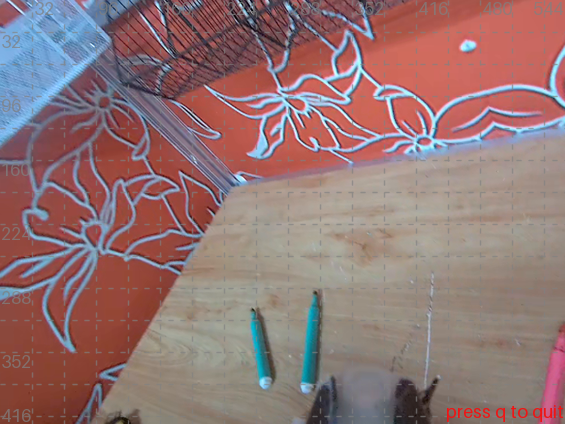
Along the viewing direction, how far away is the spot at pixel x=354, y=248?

55.5 cm

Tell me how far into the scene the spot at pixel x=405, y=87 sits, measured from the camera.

53.1 cm

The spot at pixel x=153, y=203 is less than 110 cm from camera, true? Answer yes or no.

yes

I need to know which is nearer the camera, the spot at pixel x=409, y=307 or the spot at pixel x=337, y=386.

the spot at pixel x=337, y=386

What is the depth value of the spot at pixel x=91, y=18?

66.1 cm

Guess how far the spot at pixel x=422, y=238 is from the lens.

48.4 cm

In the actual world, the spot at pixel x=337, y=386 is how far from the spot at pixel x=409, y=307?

38.0 cm

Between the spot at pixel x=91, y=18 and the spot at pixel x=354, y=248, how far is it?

52.9 cm

